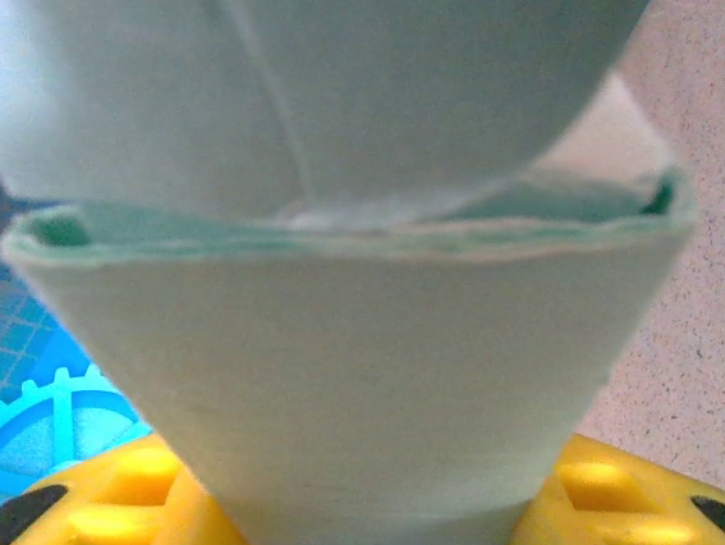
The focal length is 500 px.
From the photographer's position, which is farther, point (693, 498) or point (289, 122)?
point (693, 498)

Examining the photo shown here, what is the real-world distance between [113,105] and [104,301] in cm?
1.6

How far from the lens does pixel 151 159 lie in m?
0.042

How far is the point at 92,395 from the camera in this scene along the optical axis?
0.571 meters

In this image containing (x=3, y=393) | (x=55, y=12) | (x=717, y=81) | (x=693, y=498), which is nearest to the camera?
(x=55, y=12)

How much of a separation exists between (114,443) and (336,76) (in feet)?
2.001

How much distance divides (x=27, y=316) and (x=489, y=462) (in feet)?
2.271

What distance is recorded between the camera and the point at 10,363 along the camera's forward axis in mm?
573

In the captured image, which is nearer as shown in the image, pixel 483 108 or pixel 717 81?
pixel 483 108

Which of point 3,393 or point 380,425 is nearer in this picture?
point 380,425

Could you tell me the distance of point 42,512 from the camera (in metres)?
0.061

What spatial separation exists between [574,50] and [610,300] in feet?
0.068

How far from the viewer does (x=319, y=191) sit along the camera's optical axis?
43 millimetres

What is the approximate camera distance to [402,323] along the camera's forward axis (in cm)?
4.1

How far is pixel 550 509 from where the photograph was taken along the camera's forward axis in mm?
59

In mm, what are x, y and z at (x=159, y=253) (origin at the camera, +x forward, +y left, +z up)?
(39, 16, 1)

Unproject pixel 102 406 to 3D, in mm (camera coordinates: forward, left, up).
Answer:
(567, 294, -151)

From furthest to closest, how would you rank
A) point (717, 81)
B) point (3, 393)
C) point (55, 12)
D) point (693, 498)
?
point (3, 393) → point (717, 81) → point (693, 498) → point (55, 12)

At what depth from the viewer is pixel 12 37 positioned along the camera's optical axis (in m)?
0.039

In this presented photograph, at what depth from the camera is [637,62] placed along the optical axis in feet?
1.654

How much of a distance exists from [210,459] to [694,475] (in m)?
0.345

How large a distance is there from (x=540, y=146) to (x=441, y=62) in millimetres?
11

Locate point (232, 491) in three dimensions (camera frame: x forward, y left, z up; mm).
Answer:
(58, 15, -25)
